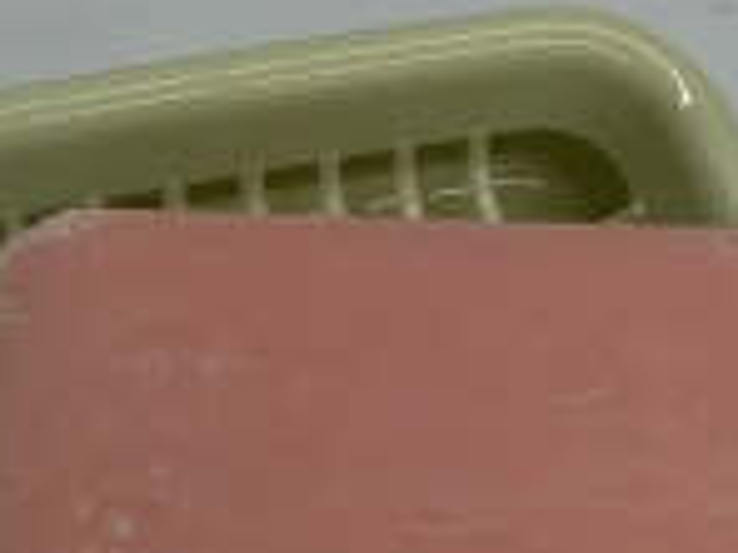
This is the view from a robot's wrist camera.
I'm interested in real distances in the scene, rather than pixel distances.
I want to know how far the spot at pixel [451, 251] is from the spot at pixel [351, 321].
12 millimeters
Range to the spot at pixel [261, 535]?
69 millimeters
Which is further into the scene, the spot at pixel [286, 146] or the spot at pixel [451, 251]?
the spot at pixel [286, 146]
Quick one: depth of the spot at pixel [351, 321]?
84 millimeters
Quick one: depth of the spot at pixel [451, 520]?
71 millimeters
What depth does the camera see the spot at pixel [82, 530] at?
68 millimeters
What is the distance between the camera and the spot at pixel [565, 371]?
82 millimeters
